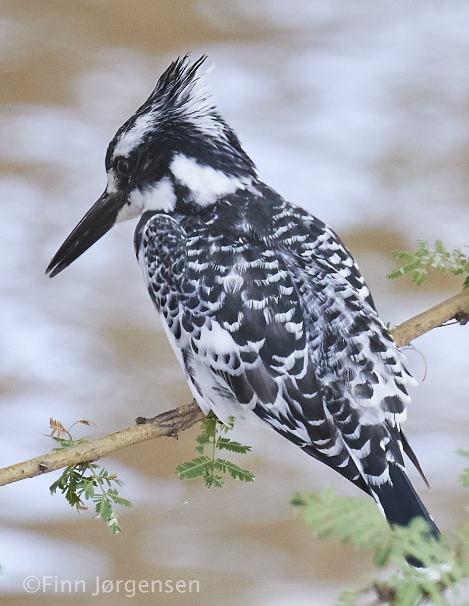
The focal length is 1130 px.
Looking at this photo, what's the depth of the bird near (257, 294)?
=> 43.2 cm
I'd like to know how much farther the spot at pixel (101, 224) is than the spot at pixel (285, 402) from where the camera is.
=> 7.2 cm
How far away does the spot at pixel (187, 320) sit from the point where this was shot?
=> 44.1 cm
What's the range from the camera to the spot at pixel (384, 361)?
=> 42.6 cm
